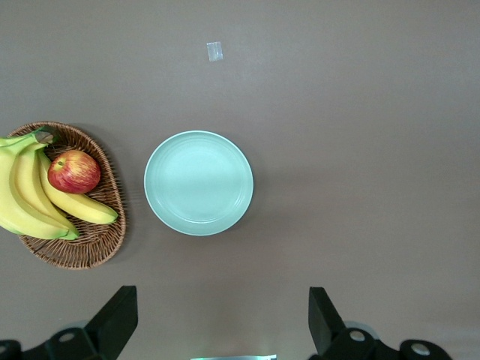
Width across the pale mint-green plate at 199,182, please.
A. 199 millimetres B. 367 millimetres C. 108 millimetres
A
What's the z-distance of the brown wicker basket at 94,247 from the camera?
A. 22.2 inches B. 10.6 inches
A
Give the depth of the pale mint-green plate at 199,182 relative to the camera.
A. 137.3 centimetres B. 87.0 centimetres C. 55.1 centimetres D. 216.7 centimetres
C
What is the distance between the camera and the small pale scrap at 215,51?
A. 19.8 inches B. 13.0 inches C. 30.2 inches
A
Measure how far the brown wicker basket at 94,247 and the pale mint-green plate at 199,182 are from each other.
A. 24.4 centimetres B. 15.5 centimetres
A
